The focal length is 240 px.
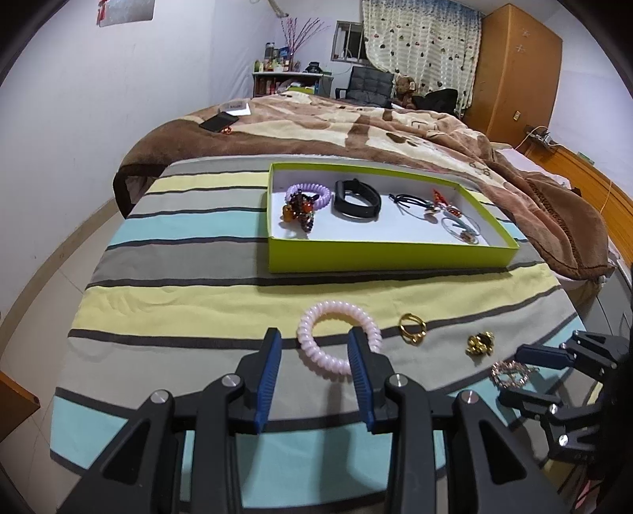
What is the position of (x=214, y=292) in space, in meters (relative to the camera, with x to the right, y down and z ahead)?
(-0.072, 0.015, 0.166)

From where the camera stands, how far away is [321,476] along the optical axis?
92 millimetres

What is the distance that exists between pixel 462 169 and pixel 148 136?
1030 millimetres

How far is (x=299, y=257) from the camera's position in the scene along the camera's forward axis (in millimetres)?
176

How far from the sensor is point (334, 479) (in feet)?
0.298

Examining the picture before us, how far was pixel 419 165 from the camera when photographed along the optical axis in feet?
2.019

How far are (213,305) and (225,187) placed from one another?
0.177 m

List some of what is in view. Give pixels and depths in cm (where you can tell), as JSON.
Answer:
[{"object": "green box", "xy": [380, 253], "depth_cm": 18.1}, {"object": "pink coil bracelet", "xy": [338, 342]}]

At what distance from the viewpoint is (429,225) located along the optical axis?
0.261 meters

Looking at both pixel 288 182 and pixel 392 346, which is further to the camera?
pixel 288 182

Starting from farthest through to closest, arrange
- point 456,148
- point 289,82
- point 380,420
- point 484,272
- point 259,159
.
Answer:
point 289,82
point 456,148
point 259,159
point 484,272
point 380,420

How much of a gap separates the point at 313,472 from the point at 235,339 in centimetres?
9.3

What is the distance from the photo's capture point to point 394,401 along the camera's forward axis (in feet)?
0.231

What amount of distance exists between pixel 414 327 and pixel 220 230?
0.613ft

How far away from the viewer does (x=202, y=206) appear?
241 mm

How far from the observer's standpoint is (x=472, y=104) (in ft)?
5.105

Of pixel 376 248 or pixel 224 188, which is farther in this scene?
pixel 224 188

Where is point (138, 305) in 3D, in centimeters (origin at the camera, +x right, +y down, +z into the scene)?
(-13.1, 2.6, 14.7)
